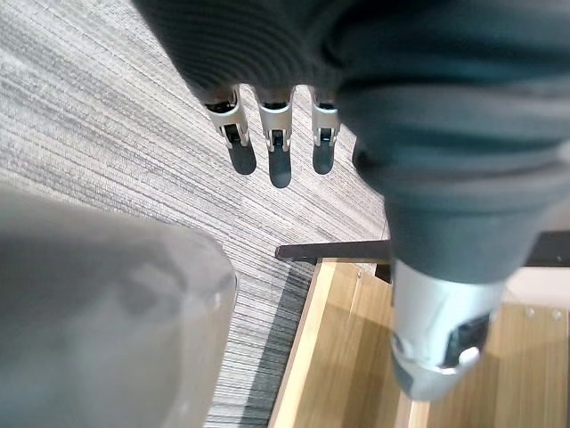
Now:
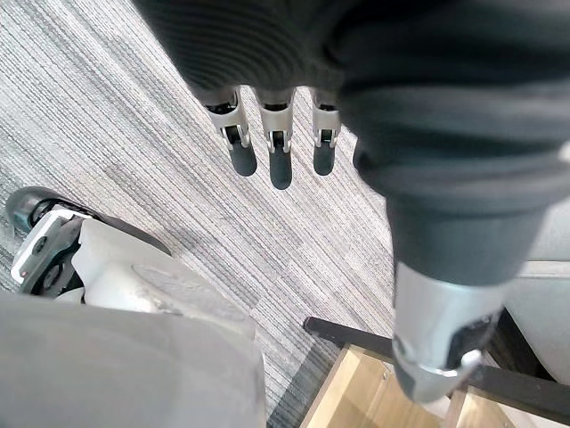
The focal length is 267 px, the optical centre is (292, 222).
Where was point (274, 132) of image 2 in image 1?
on the gripper
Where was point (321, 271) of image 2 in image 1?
[278, 200]
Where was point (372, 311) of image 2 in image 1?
[337, 224]
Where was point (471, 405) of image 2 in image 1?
hidden
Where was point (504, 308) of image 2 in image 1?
hidden
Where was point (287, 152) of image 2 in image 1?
on the gripper
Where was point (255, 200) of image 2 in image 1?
[182, 141]
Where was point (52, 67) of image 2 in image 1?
out of view
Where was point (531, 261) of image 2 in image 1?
hidden
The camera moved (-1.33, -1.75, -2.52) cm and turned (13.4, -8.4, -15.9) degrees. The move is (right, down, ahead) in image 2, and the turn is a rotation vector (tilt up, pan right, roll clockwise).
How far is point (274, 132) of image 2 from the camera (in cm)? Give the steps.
Match in image 1: it moves with the camera, so can't triangulate
Depth by eye ≈ 14.2 cm
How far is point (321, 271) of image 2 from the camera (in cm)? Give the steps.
Match in image 1: (278, 200)
Lens distortion: small
With the camera's turn undone = (278, 200) rotated by (-13.4, 8.4, 15.9) degrees = (315, 265)
Shift in x = 315 - 321 = -6 px, too small to triangulate
Depth by eye ≈ 53.9 cm
